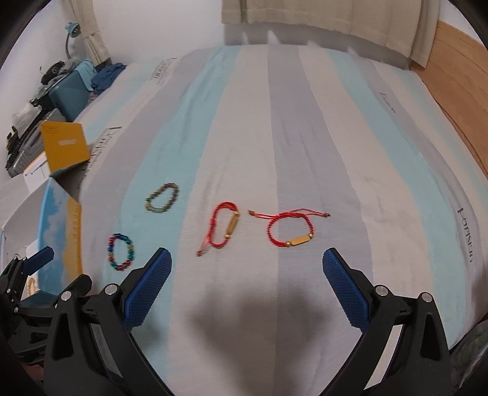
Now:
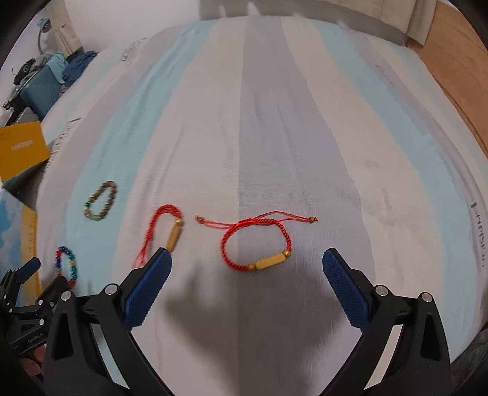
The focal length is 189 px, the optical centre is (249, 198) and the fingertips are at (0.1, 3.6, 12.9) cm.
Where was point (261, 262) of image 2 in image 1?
[294, 240]
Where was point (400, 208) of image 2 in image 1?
[392, 212]
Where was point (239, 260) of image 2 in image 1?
[279, 239]
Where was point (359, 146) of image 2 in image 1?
[361, 166]
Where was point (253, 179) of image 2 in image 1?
[286, 187]
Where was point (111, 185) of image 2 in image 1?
[173, 186]
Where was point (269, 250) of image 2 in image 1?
[299, 233]
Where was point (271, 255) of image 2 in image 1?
[300, 236]
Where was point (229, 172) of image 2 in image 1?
[269, 181]
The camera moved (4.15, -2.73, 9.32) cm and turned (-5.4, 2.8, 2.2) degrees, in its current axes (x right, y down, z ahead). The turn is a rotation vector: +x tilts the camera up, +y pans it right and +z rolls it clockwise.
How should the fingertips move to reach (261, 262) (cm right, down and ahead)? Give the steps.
Same point in image 1: (294, 240)
Lens distortion: small
Without the rotation = (294, 240) rotated by (5.4, -2.8, -2.2) degrees = (285, 220)
Shift in y = 220 - 262 = -42 px
Pixels from centre = 220 - 198 = 22 px
Depth = (focal length · move down - pixels from centre · move ahead) / shift = (189 · (-2.73) - 22 · 9.32) / (-42) = (-515.97 - 205.04) / (-42) = -721.01 / (-42) = 17.2 cm
Right of the camera ≈ 1.1 cm
Down from the camera ≈ 6.0 cm
Offset = (right, down, depth) - fingertips = (1.1, 6.0, 17.2) - (0.1, 3.6, 12.9) = (1.0, 2.4, 4.3) cm
Would the fingertips close on that exact spot? no
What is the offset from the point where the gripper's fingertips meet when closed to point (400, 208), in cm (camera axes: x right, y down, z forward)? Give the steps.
Same point in image 1: (392, 212)
Lens distortion: too large to triangulate
Depth by eye ≈ 19.5 cm
Right of the camera ≈ 20.6 cm
Down from the camera ≈ 1.4 cm
Offset = (right, down, depth) - fingertips = (20.6, 1.4, 19.5) - (0.1, 3.6, 12.9) = (20.5, -2.2, 6.6) cm
Would the fingertips close on that exact spot? no
